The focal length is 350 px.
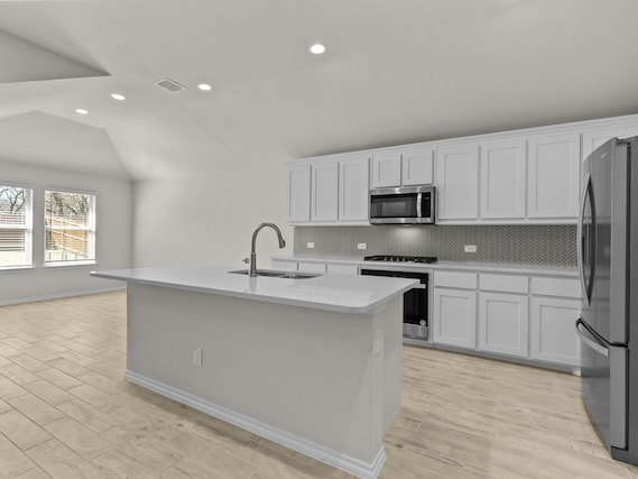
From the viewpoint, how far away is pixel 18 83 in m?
3.60

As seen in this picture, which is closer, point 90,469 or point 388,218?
point 90,469

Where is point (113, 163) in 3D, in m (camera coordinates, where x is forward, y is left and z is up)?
(6.69, 3.97, 1.47)

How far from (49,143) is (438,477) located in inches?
263

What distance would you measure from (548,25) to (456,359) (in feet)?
9.40

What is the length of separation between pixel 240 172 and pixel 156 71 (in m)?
2.58

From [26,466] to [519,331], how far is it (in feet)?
12.2

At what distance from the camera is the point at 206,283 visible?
7.20 ft

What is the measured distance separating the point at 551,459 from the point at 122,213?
7.91 metres

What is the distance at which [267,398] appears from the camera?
83.5 inches

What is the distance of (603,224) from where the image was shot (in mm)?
2146

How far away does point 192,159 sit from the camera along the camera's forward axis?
6141mm

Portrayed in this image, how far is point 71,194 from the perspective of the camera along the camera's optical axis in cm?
653

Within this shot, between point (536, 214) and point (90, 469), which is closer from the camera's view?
point (90, 469)

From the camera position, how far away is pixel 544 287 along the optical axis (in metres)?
3.25

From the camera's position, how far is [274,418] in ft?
6.86

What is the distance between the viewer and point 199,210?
6650mm

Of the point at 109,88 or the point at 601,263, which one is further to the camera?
the point at 109,88

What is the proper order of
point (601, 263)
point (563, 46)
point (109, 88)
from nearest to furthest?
1. point (601, 263)
2. point (563, 46)
3. point (109, 88)

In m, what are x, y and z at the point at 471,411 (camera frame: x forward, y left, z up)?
(2.49, -1.05, -1.18)

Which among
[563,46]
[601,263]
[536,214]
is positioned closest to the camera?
[601,263]

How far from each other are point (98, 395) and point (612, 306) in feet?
11.1

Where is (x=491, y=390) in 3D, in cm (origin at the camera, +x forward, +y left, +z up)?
(283, -135, -118)
